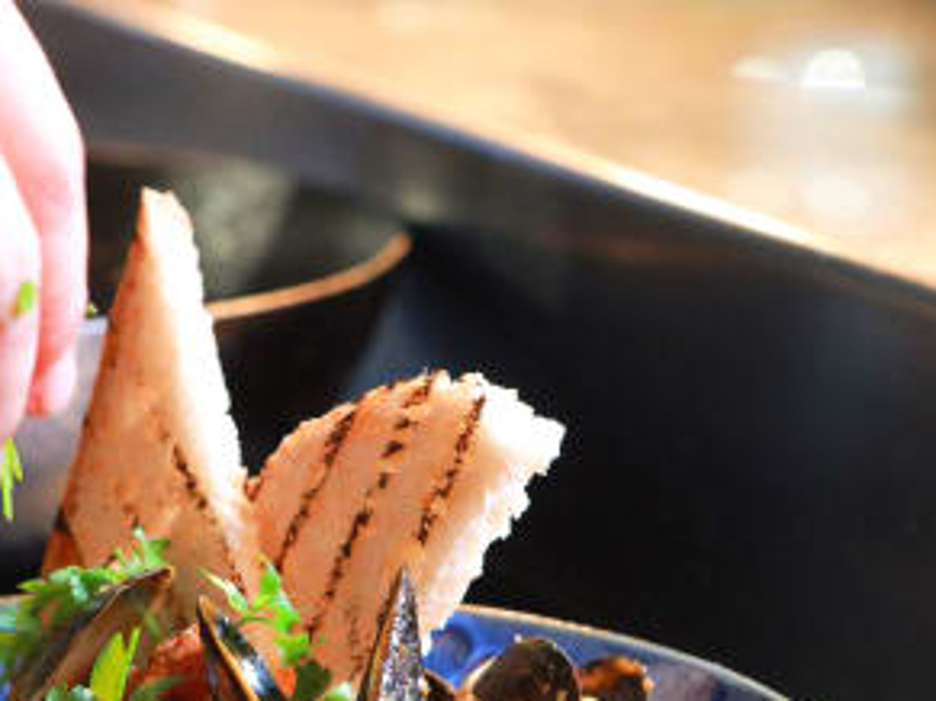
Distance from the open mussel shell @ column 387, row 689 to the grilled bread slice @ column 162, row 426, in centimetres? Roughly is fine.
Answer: Somewhere around 11 centimetres.
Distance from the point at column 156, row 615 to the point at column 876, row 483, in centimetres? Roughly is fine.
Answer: Somewhere around 23 centimetres.
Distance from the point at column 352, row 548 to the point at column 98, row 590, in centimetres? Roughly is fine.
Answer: Somewhere around 5 centimetres.
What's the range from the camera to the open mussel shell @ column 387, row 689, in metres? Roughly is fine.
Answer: Depth: 0.61 metres.
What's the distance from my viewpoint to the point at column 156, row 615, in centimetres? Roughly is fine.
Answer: Roughly 65 centimetres.
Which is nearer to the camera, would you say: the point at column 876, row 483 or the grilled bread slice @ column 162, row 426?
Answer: It looks like the grilled bread slice @ column 162, row 426 is nearer.
